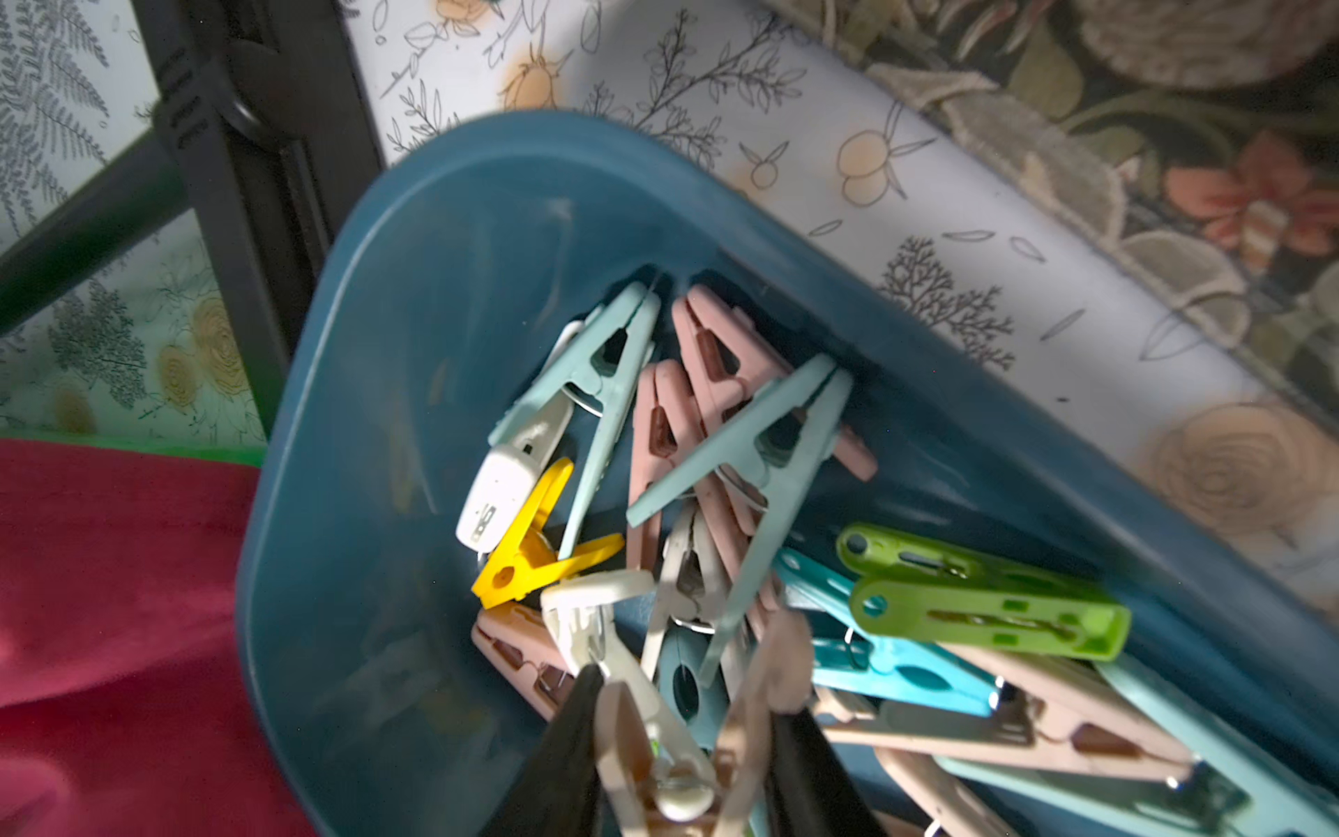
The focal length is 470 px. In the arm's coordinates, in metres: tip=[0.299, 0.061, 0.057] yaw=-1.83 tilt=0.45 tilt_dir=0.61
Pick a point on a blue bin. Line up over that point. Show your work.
Blue bin: at (341, 406)
Going straight down, the gripper lands at: (710, 625)
Offset right in the image: about -0.068 m
Offset up in the image: about 0.052 m
Image right, in the arm's axes = (cos(yaw), sin(yaw)) = (cos(-1.83), sin(-1.83)) = (-0.256, -0.967)
Image up, in the arm's axes = (-sin(yaw), cos(yaw)) = (0.967, -0.256)
Move = offset right * image right + offset up * image up = -0.068 * (-0.256, -0.967) + 0.052 * (0.967, -0.256) = (0.068, 0.052) m
Goal = tip + move = (0.299, 0.061) + (0.068, 0.052) = (0.367, 0.113) m
Distance to move = sqrt(0.068^2 + 0.052^2) = 0.086 m
Lined up already (within 0.02 m)? 0.086 >= 0.02, so no
